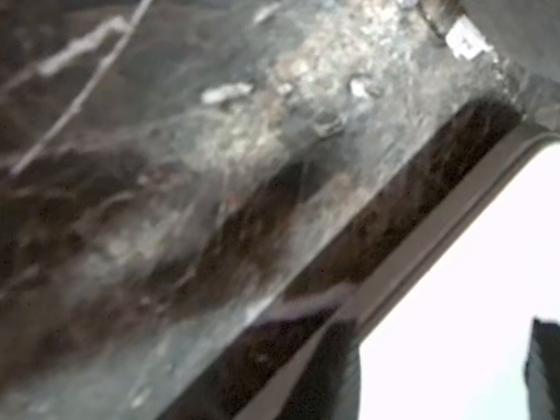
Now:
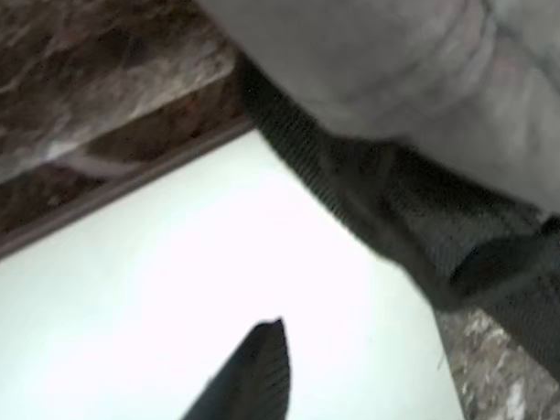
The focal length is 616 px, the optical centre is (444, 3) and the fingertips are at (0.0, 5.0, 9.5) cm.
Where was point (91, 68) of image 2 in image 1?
[270, 216]
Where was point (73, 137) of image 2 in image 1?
[268, 291]
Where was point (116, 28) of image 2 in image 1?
[287, 164]
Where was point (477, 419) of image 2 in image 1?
out of view
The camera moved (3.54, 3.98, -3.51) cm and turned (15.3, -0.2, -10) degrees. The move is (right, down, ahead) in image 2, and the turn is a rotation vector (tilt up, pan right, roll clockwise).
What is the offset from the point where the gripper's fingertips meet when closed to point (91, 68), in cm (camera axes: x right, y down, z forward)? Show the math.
Match in image 1: (270, 216)
Lens distortion: small
Without the rotation = (270, 216) rotated by (-15.3, 0.2, 10) degrees = (194, 382)
Shift in y = 382 - 68 = 314 px
Pixels from centre = 382 - 3 = 379 px
Depth = (focal length * move down - pixels from centre * move ahead) / shift = (616 * 3.98 - 379 * (-3.51)) / 314 = (2451.68 - (-1330.29)) / 314 = 3781.97 / 314 = 12.0 cm
Right of the camera = (x - centre x) * depth / focal length = (91 - 444) * 12.0 / 616 = -6.9 cm
Down from the camera = (y - centre y) * depth / focal length = (68 - 3) * 12.0 / 616 = 1.3 cm
Offset = (right, down, depth) - fingertips = (-6.9, 1.3, 12.0) - (0.0, 5.0, 9.5) = (-6.9, -3.7, 2.5) cm
Between the fingers? no
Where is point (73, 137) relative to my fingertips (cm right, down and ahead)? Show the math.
Match in image 1: (268, 291)
Lens distortion: small
Without the rotation = (268, 291) rotated by (-15.3, 0.2, 10) degrees = (167, 480)
Shift in y = 480 - 137 = 343 px
Pixels from centre = 480 - 3 = 477 px
Depth = (focal length * move down - pixels from centre * move ahead) / shift = (616 * 3.98 - 477 * (-3.51)) / 343 = (2451.68 - (-1674.27)) / 343 = 4125.95 / 343 = 12.0 cm
Right of the camera ≈ -7.2 cm
Down from the camera ≈ 2.4 cm
Offset = (right, down, depth) - fingertips = (-7.2, 2.4, 12.0) - (0.0, 5.0, 9.5) = (-7.2, -2.6, 2.5) cm
Between the fingers? no
